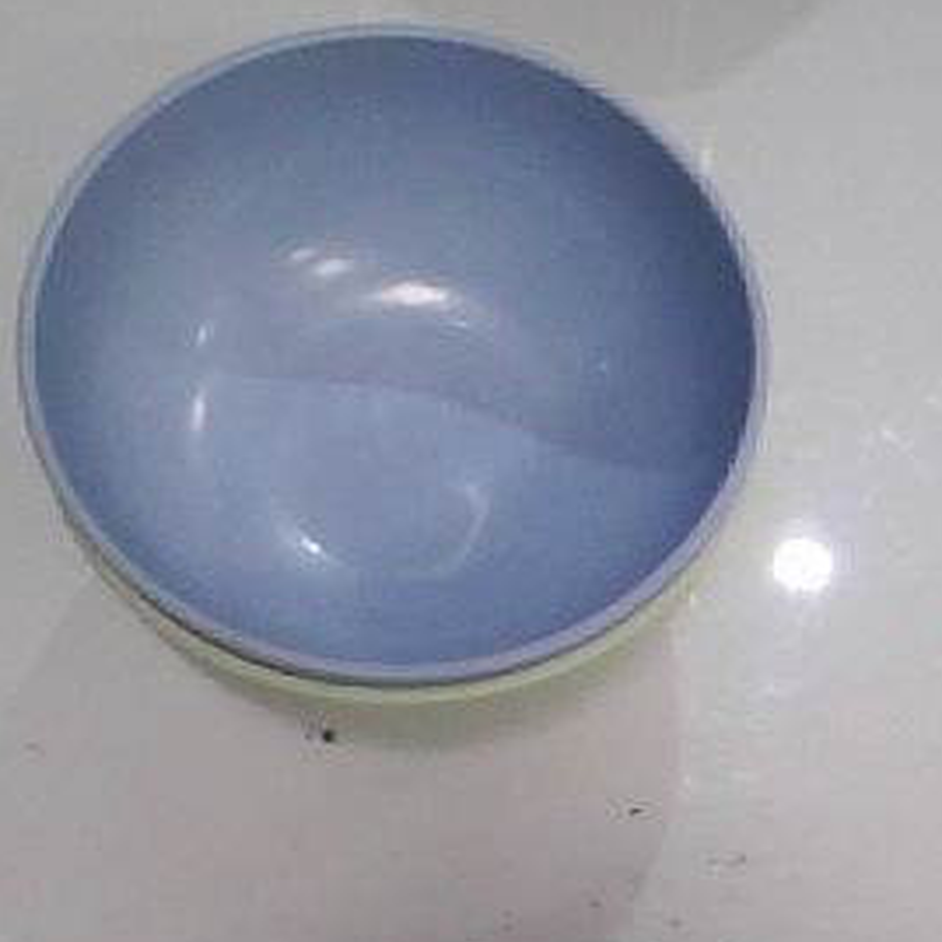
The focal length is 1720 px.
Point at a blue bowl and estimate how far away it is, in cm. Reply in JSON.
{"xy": [390, 327], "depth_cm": 37.1}
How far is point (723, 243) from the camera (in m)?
0.332
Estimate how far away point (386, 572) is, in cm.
35.6
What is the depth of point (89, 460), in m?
0.316
